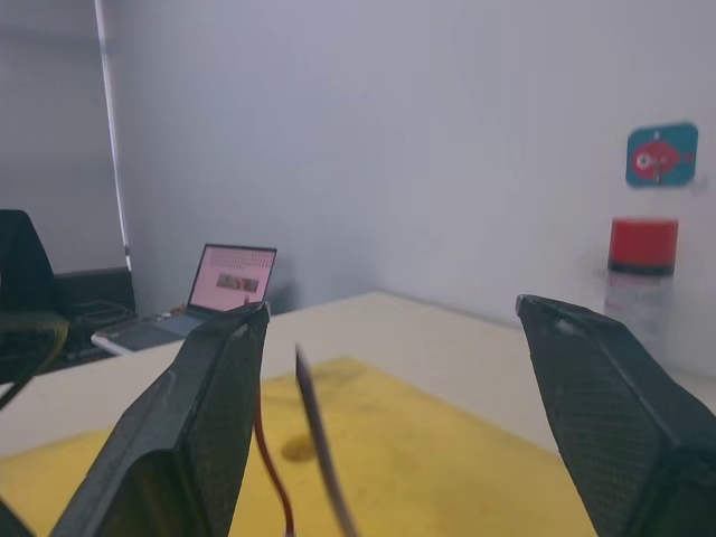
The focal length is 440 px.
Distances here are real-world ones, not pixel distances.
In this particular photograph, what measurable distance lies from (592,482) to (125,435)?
72 mm

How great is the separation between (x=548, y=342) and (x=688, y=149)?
57.9 cm

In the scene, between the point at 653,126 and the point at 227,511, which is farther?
the point at 653,126

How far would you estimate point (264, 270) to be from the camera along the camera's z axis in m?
1.28

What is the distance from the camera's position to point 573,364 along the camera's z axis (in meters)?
0.08

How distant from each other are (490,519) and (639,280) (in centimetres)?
32.6

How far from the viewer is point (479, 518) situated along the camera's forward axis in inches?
11.70

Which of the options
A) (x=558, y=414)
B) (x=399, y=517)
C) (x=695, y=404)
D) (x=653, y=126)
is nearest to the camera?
(x=695, y=404)

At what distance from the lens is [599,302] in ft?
1.99

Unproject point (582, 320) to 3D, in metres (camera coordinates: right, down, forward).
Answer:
(0.040, 0.010, 0.079)

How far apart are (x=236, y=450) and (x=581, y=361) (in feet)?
0.20

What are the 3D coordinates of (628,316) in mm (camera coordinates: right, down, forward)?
(304, 56, 491)

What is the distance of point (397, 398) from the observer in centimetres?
46.9

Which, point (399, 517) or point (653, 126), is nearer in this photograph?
point (399, 517)

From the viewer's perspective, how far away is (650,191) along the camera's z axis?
55.1cm

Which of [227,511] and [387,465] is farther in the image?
[387,465]

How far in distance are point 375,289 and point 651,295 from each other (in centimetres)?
57.5

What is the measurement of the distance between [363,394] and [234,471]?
0.42 metres

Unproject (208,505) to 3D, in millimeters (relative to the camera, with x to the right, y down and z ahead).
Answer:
(-22, 35, 64)

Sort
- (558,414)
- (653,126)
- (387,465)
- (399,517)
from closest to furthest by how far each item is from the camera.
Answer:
(558,414) → (399,517) → (387,465) → (653,126)

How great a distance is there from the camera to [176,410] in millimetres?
62

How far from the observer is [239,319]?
0.09 metres

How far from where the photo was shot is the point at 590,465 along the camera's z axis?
72mm
